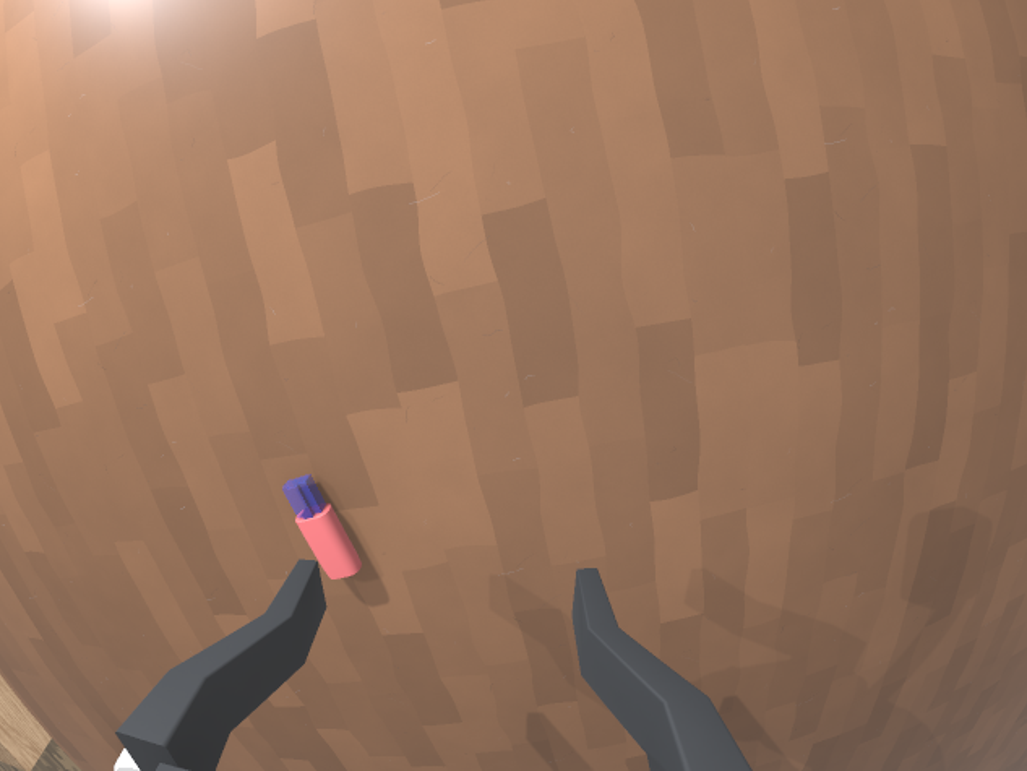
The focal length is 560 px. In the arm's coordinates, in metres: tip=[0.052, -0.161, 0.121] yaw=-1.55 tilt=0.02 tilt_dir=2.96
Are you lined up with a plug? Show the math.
Plug: pixel (322, 528)
Where the gripper would land: (458, 496)
Offset right in the picture ≈ -0.055 m
Offset up in the picture ≈ -0.011 m
Picture right, in the arm's axes = (cos(yaw), sin(yaw)) = (cos(-1.55), sin(-1.55)) = (0.021, -1.000)
Picture up, in the arm's axes = (-sin(yaw), cos(yaw)) = (1.000, 0.021)
Move = offset right × picture right + offset up × picture up = -0.055 × (0.021, -1.000) + (-0.011) × (1.000, 0.021) = (-0.012, 0.055) m
Target = tip + move = (0.052, -0.161) + (-0.012, 0.055) = (0.040, -0.106) m
Length of the move = √((-0.012)² + 0.055²) = 0.056 m
Lined up (within 0.02 m)? 0.056 ≥ 0.02, so no
